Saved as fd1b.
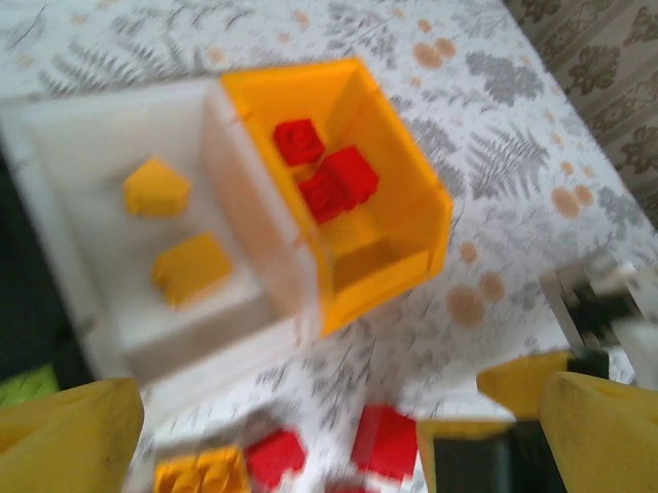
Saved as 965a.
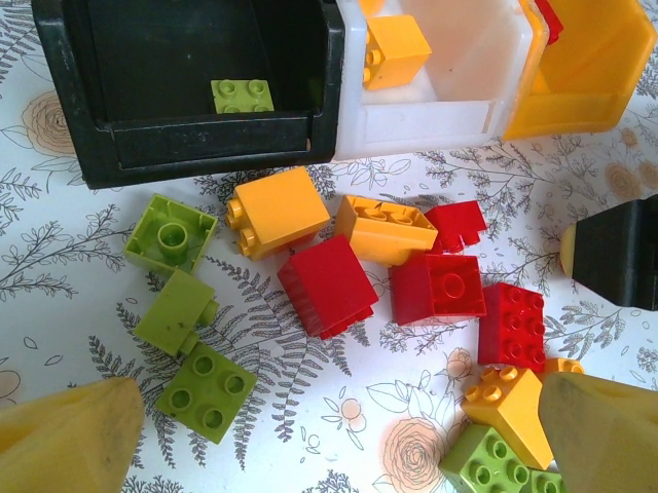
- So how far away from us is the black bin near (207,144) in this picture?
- The distance from the camera to the black bin near (207,144) is 186 millimeters.
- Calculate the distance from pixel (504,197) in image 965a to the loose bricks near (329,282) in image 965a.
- The vector from pixel (504,197) in image 965a to the loose bricks near (329,282) in image 965a has a length of 168 millimeters.
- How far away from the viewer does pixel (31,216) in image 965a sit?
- From the lens, pixel (31,216) in image 965a is about 188 millimeters away.
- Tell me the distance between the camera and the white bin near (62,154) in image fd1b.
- The distance between the lens and the white bin near (62,154) in image fd1b is 235 millimeters.
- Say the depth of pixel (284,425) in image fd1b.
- Seen from the camera, pixel (284,425) in image fd1b lies at a depth of 268 millimeters.
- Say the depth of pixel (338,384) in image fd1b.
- The range from the camera to pixel (338,384) in image fd1b is 292 millimeters.
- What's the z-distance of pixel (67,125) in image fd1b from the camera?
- Relative to the camera, pixel (67,125) in image fd1b sits at a depth of 218 millimeters.
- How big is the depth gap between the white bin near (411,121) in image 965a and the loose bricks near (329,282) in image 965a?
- The distance from the camera to the white bin near (411,121) in image 965a exceeds that to the loose bricks near (329,282) in image 965a by 37 millimeters.
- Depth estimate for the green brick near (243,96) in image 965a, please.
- The picture puts the green brick near (243,96) in image 965a at a depth of 221 millimeters.
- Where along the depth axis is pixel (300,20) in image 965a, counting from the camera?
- Relative to the camera, pixel (300,20) in image 965a sits at a depth of 207 millimeters.
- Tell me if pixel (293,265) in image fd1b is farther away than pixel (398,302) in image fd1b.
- No
